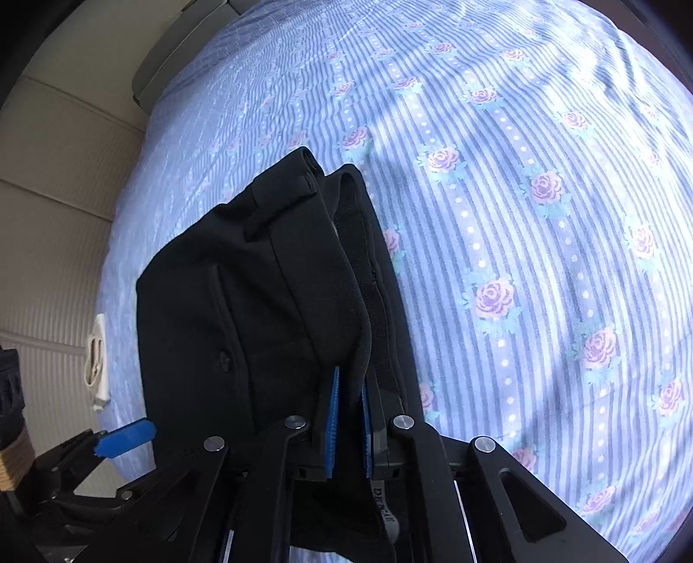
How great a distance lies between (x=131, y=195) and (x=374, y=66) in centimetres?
79.3

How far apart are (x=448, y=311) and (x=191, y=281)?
20.3 cm

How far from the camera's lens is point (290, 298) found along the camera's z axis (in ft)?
0.485

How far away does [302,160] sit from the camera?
0.467 ft

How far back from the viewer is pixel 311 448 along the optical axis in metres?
0.071

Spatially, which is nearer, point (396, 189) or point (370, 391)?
point (370, 391)

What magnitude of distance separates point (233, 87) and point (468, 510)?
0.558 meters

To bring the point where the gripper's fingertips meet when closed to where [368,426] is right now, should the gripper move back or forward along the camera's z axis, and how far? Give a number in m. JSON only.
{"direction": "back", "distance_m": 0.050}

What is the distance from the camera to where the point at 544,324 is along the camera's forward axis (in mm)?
96

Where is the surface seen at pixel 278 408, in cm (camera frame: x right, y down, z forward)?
(-4.4, 6.9, 15.0)

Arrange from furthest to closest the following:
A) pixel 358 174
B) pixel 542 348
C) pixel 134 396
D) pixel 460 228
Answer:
pixel 134 396 > pixel 358 174 > pixel 460 228 > pixel 542 348

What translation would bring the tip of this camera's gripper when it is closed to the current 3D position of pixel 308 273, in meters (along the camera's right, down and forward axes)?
(-0.023, -0.048, 0.012)

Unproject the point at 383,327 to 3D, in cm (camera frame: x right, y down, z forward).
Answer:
(1.6, 1.5, 12.6)

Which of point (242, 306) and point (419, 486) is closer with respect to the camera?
point (419, 486)

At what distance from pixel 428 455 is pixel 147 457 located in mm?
404

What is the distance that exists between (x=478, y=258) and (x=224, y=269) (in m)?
0.168

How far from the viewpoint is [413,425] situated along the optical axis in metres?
0.078

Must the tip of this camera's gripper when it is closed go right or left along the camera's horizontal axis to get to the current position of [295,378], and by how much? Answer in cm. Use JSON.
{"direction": "left", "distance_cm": 3.2}

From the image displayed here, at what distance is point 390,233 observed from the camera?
0.144 meters

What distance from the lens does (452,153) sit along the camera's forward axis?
131 millimetres

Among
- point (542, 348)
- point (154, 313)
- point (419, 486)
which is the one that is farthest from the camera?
point (154, 313)

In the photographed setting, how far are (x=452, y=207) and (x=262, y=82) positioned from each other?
1.128 feet

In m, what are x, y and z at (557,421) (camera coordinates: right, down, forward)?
(0.093, 0.056, 0.083)

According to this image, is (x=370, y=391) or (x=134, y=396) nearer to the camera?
(x=370, y=391)

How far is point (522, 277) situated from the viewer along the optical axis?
0.105 metres

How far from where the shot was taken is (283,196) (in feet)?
0.483

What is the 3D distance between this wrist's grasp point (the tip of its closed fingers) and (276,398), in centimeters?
5.8
